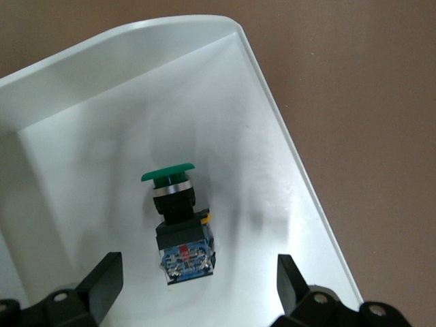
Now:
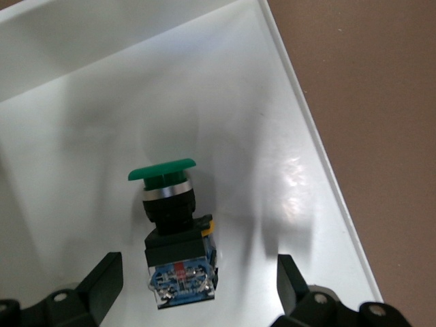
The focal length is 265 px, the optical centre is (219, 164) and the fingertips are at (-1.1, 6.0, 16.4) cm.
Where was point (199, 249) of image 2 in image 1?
[200, 234]
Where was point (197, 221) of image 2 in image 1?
[197, 214]
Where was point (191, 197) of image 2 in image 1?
[192, 194]
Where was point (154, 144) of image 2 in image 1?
[159, 152]
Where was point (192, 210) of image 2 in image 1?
[193, 204]
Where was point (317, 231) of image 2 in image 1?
[295, 219]
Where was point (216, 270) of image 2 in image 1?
[214, 253]
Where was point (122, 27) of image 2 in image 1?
[130, 64]
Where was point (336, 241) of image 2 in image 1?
[311, 227]
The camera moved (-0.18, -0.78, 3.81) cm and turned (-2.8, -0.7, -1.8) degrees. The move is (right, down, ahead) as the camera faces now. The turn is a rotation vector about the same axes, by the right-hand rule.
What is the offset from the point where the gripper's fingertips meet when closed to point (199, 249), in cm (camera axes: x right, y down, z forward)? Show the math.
Same point in image 1: (200, 234)
Lens distortion: small
Without the rotation = (200, 234) rotated by (2.8, 0.7, 1.8) degrees = (201, 220)
Shift in y = 220 - 249 = -29 px
Pixels from centre = 220 - 164 = 56 px
Depth = (focal length * move down - pixels from centre * move ahead) / shift = (265 * (-0.78) - 56 * 3.81) / (-29) = (-206.7 - 213.36) / (-29) = -420.06 / (-29) = 14.5 cm
Right of the camera = (x - centre x) * depth / focal length = (199 - 219) * 14.5 / 265 = -1.1 cm
Down from the camera = (y - centre y) * depth / focal length = (249 - 164) * 14.5 / 265 = 4.7 cm
Offset = (right, down, depth) - fingertips = (-1.1, 4.7, 14.5) - (-1.1, 6.0, 16.4) = (0.0, -1.3, -1.9) cm
Between the fingers? maybe
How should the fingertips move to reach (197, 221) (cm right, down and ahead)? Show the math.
Same point in image 1: (197, 214)
Lens distortion: small
Without the rotation = (197, 214) rotated by (2.8, 0.7, 1.8) degrees = (199, 200)
Shift in y = 200 - 221 = -21 px
Pixels from centre = 200 - 164 = 36 px
Depth = (focal length * move down - pixels from centre * move ahead) / shift = (265 * (-0.78) - 36 * 3.81) / (-21) = (-206.7 - 137.16) / (-21) = -343.86 / (-21) = 16.4 cm
Right of the camera = (x - centre x) * depth / focal length = (197 - 219) * 16.4 / 265 = -1.4 cm
Down from the camera = (y - centre y) * depth / focal length = (221 - 164) * 16.4 / 265 = 3.5 cm
Offset = (right, down, depth) - fingertips = (-1.4, 3.5, 16.4) - (-1.1, 6.0, 16.4) = (-0.3, -2.5, 0.0) cm
Between the fingers? no
